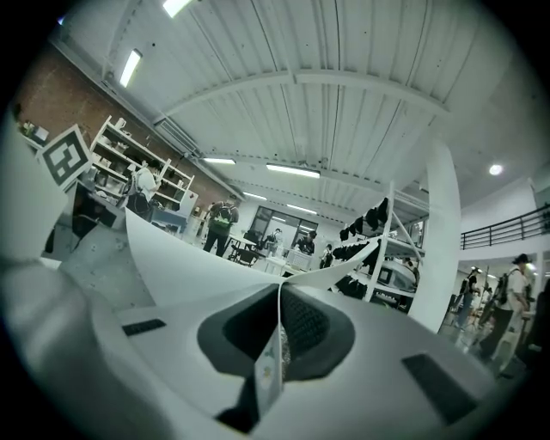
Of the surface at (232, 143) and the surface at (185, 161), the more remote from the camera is the surface at (185, 161).
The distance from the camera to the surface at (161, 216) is 1.98m.
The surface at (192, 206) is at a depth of 4.10m.
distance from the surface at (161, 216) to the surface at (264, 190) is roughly 3.89m
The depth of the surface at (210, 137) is 2.91m.
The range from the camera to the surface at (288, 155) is 2.78m.
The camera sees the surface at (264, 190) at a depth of 5.33m.
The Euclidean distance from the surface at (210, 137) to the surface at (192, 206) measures 2.49m.
